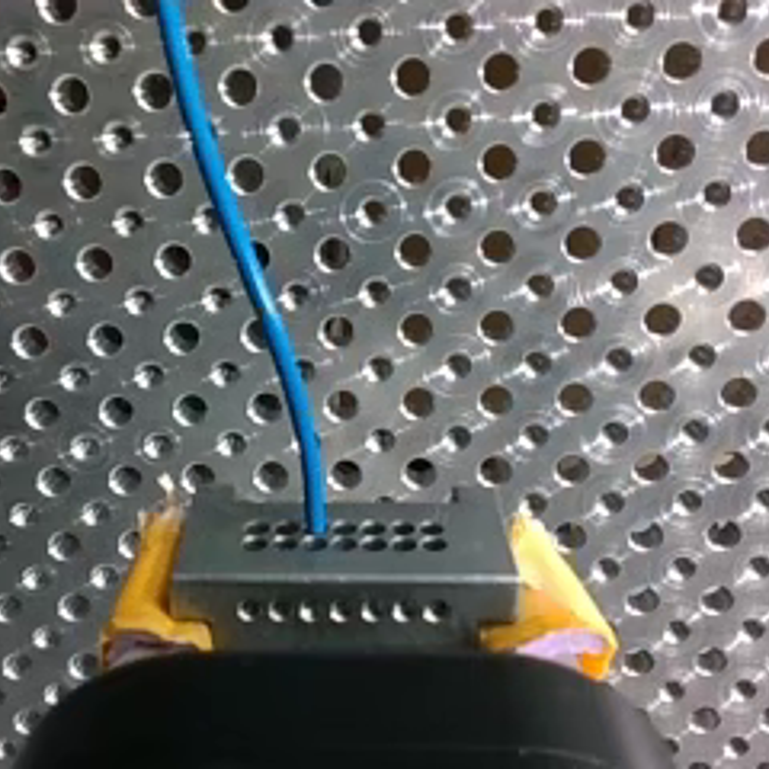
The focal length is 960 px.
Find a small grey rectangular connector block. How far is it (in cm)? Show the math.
Position in the image: (398, 584)
Opposite edges: (178, 568), (517, 572)
Apparent size = sqrt((517 - 178)^2 + (572 - 568)^2) = 339 px
Real size: about 4.1 cm
Distance = focal length * real size / apparent size = 960 * 4.1 / 339 = 11.6 cm
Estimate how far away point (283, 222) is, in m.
0.239
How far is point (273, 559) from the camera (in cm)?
11.8
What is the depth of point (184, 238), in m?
0.240
